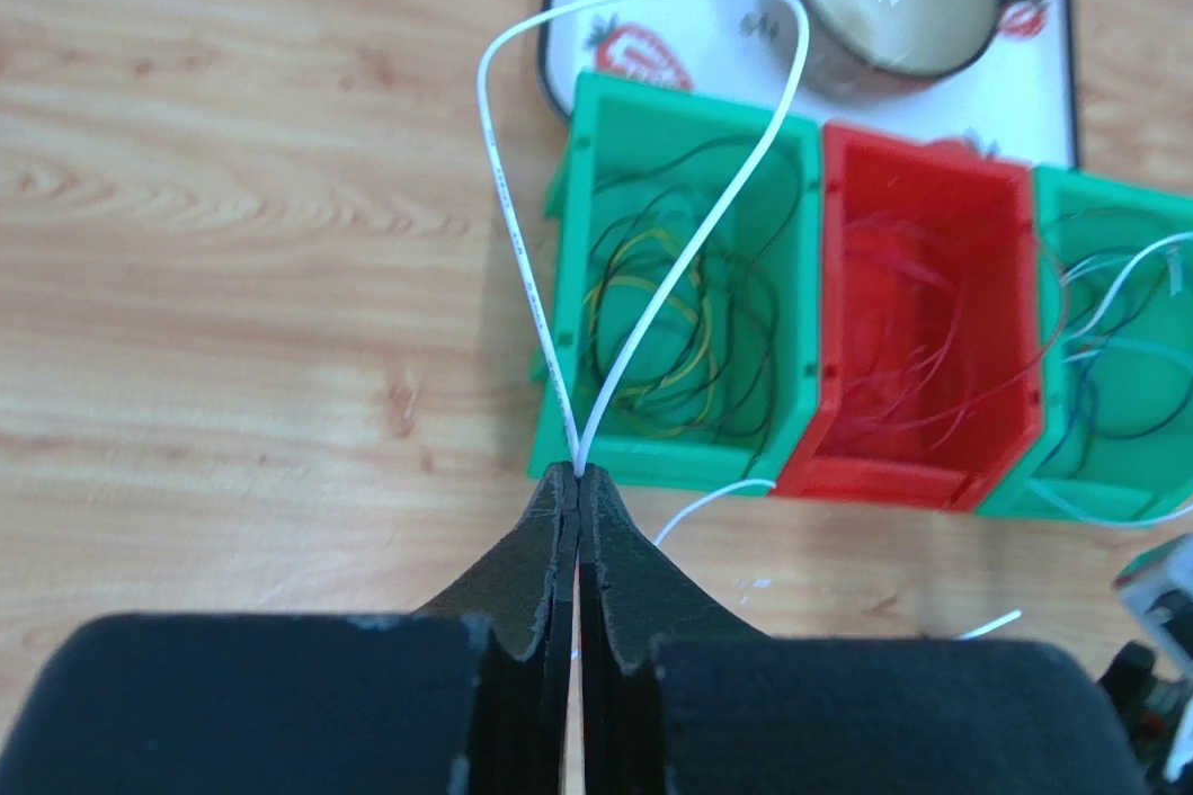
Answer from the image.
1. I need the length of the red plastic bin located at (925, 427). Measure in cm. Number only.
18.4
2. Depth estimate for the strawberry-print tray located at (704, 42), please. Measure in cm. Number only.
42.9
